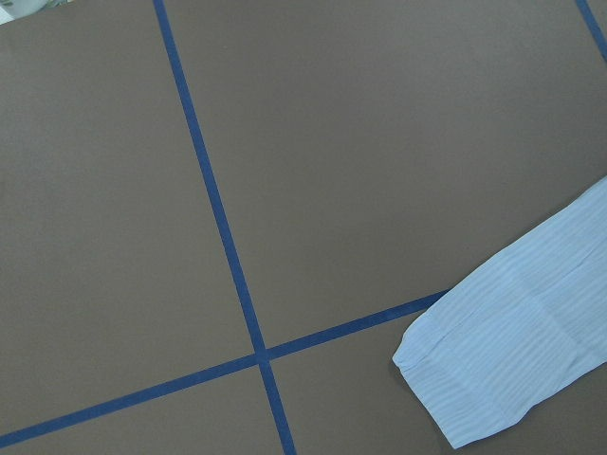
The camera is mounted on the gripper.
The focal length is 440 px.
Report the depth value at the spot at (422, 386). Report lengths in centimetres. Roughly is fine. 38
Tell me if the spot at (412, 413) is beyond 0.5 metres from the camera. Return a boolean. false
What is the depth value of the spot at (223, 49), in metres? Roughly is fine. 0.44
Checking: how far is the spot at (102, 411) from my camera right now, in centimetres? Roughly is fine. 39
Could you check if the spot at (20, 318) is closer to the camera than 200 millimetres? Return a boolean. false
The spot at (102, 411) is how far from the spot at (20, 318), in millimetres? 115
